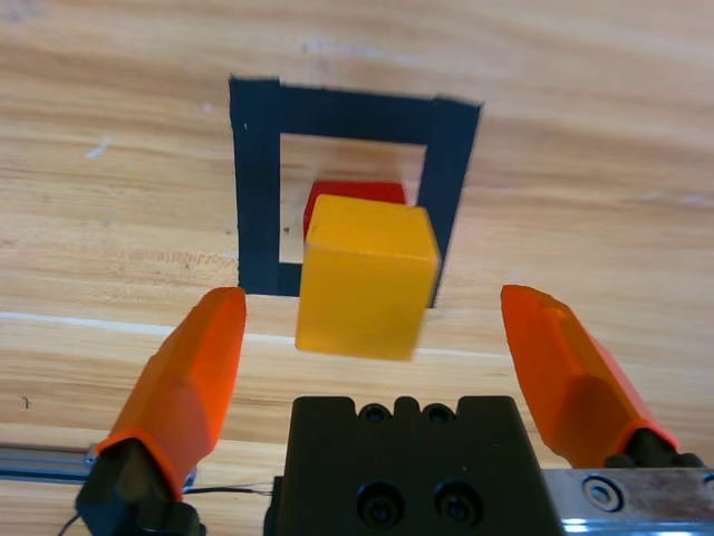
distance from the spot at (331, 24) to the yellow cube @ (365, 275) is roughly 10.2 cm
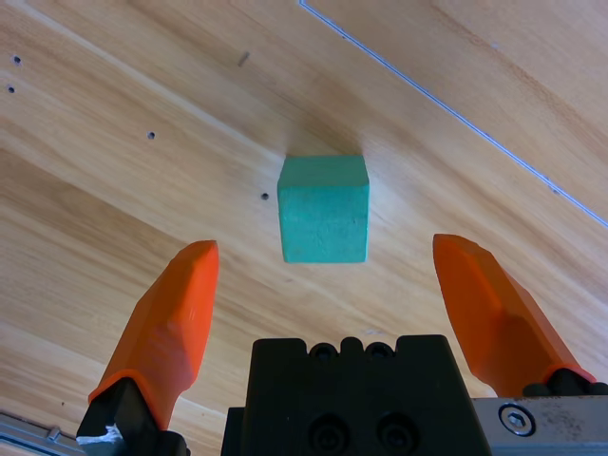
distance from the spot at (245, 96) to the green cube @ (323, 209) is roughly 7.0 cm
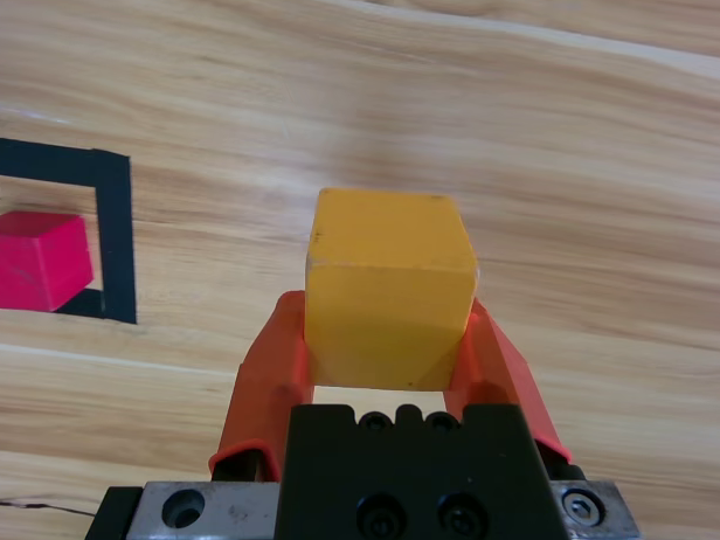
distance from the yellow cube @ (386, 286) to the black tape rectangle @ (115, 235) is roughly 20.4 cm
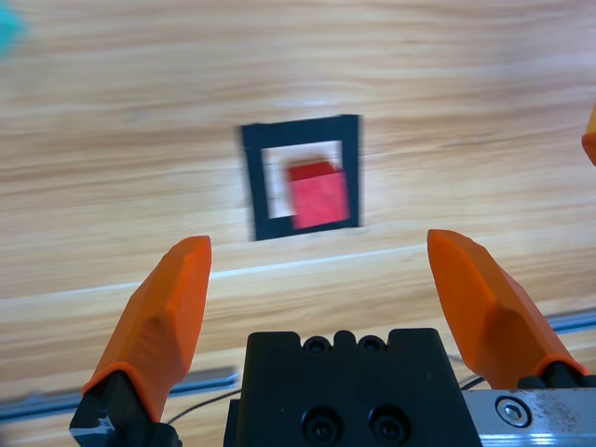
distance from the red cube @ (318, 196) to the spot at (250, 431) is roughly 23.8 cm
